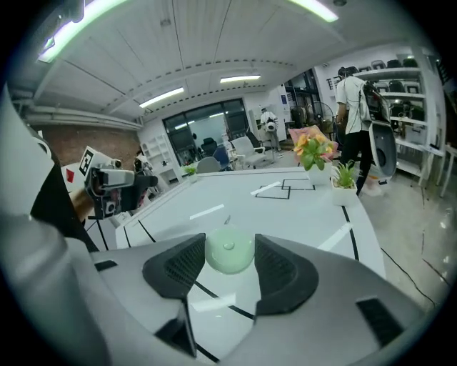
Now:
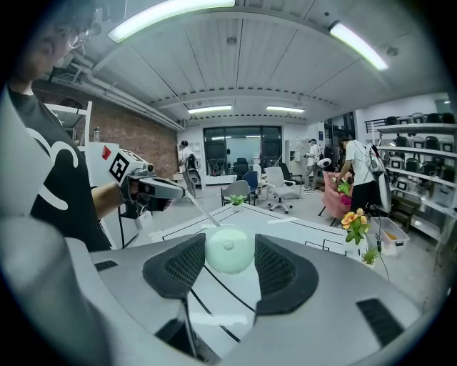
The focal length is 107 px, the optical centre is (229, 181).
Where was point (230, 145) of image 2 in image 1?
[195, 129]
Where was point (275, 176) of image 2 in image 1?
[244, 146]
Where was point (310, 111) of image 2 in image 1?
[267, 76]
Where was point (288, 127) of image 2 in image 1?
[249, 97]
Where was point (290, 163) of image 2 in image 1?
[259, 132]
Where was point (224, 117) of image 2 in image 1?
[180, 102]
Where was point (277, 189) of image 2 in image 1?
[248, 158]
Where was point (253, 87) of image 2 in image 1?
[201, 63]
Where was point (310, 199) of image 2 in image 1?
[284, 161]
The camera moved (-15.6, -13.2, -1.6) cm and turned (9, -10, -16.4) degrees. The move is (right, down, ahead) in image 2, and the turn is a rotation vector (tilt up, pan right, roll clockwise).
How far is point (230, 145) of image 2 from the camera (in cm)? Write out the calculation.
Match in image 1: (195, 129)
Lens distortion: too large to triangulate
Estimated depth ≈ 468.4 cm
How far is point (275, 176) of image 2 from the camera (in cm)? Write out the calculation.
Match in image 1: (244, 146)
Lens distortion: small
With the camera's turn undone = (244, 146) rotated by (-9, 10, 16.4) degrees = (270, 171)
Parallax in x = 270 - 275 = -5 px, too small to triangulate
Estimated depth ≈ 233.2 cm
